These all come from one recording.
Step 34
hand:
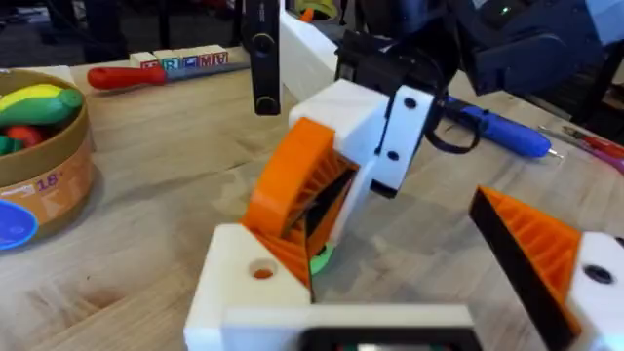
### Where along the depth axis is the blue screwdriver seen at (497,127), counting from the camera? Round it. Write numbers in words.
twenty-four inches

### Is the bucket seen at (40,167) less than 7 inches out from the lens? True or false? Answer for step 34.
false

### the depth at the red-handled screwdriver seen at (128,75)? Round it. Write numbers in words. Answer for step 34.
twenty inches

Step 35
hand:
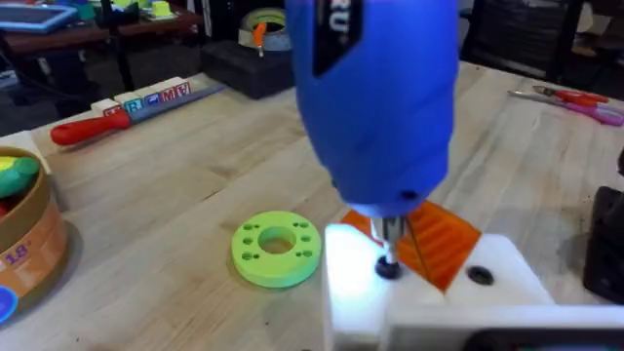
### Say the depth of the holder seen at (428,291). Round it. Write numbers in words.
four inches

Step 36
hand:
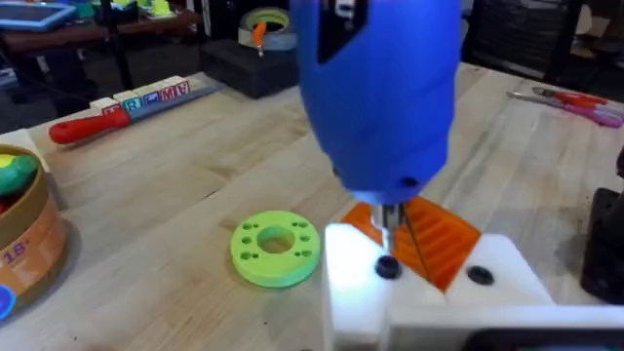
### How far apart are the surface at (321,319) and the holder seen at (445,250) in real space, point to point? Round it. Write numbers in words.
eight inches

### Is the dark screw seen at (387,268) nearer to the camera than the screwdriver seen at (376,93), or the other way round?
the screwdriver

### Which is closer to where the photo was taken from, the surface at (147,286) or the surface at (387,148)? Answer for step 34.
the surface at (387,148)

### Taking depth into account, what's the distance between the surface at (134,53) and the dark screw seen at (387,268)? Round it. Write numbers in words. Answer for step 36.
one hundred forty-one inches

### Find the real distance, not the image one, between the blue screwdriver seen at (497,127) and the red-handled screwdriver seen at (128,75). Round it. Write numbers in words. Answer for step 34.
twenty-three inches

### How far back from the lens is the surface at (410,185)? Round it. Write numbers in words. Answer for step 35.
three inches

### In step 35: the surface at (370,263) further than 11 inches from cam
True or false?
false

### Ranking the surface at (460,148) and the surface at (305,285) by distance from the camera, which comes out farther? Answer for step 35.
the surface at (460,148)

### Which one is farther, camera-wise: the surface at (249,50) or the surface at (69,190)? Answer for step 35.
the surface at (249,50)

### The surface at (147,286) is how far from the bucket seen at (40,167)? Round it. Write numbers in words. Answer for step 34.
five inches

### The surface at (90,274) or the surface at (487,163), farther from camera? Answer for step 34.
the surface at (487,163)

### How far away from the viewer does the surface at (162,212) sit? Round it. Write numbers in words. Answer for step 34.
fourteen inches

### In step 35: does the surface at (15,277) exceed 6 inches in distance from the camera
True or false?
true

